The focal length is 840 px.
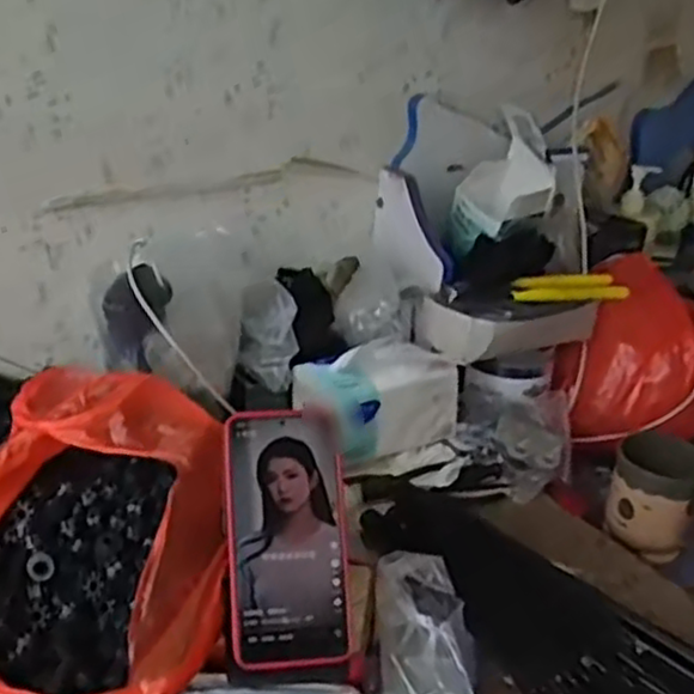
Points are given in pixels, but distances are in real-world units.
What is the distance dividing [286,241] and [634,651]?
551 mm

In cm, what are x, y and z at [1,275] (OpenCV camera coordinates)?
(-32.5, -6.7, 77.4)

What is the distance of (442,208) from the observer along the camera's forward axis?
3.486 ft

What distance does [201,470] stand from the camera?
1.845 ft

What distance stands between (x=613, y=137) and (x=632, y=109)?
0.078 metres

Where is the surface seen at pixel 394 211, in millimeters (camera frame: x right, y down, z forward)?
(54, -158, 986)

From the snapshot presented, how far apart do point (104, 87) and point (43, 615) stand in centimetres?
47.0

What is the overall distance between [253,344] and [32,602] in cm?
35.3

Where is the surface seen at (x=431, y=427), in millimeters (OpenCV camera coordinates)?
(86, 83, 864)

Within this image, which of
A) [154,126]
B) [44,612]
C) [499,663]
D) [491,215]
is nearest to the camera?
[44,612]

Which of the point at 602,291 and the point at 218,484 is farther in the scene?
the point at 602,291

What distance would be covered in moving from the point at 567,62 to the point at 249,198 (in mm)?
488

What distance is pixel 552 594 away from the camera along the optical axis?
674 mm

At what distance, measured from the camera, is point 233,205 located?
0.888 m

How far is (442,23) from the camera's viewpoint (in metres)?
0.976

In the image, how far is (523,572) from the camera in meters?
0.692

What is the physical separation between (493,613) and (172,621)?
27.2 centimetres

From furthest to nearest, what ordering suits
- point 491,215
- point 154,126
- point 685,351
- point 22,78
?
point 491,215, point 685,351, point 154,126, point 22,78

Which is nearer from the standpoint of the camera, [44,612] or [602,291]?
[44,612]

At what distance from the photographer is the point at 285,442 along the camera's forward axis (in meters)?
0.566

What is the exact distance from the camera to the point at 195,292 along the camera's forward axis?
31.28 inches

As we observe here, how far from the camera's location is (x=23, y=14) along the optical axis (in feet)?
2.286

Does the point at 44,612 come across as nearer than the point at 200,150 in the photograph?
Yes
